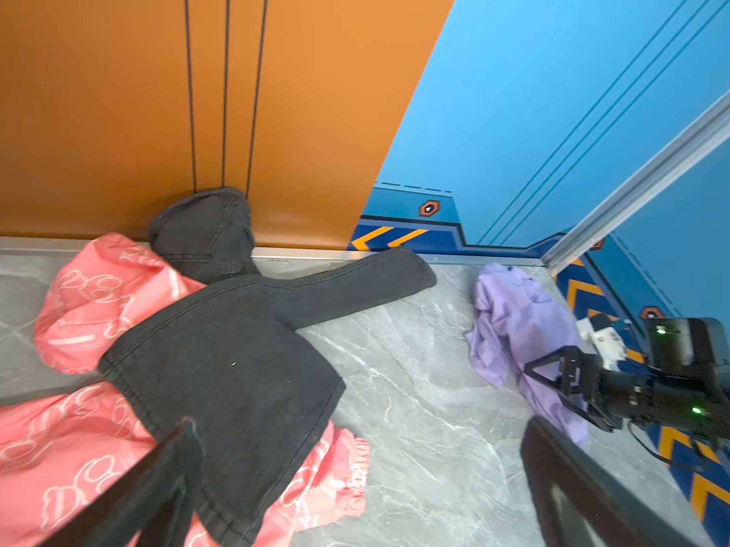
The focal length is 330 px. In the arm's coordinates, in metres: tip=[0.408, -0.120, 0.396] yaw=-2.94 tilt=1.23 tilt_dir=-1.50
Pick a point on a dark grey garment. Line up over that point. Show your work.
Dark grey garment: pixel (216, 361)
Where the gripper would land: (259, 525)
Gap right in the picture ~ -0.069 m
Gap up in the picture ~ 0.123 m
Picture right, in the arm's axes = (cos(yaw), sin(yaw)) = (cos(-2.94), sin(-2.94)) = (-0.980, -0.200)
Picture up, in the arm's axes = (-sin(yaw), cos(yaw)) = (0.200, -0.980)
Move = gap right * picture right + gap up * picture up = -0.069 * (-0.980, -0.200) + 0.123 * (0.200, -0.980) = (0.092, -0.107) m
Goal = tip + move = (0.408, -0.120) + (0.092, -0.107) = (0.500, -0.227) m
Length of the move = sqrt(0.092**2 + (-0.107)**2) = 0.141 m
Lined up before moving (within 0.02 m)? 0.141 >= 0.02, so no
